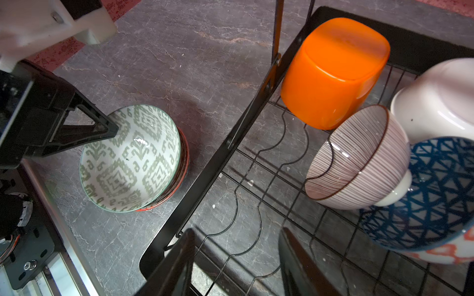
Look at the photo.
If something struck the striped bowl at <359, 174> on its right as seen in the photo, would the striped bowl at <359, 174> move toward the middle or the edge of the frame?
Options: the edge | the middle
the middle
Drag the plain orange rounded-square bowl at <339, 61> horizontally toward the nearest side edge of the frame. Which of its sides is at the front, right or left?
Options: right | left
right
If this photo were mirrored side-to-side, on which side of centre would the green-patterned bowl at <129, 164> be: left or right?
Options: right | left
right
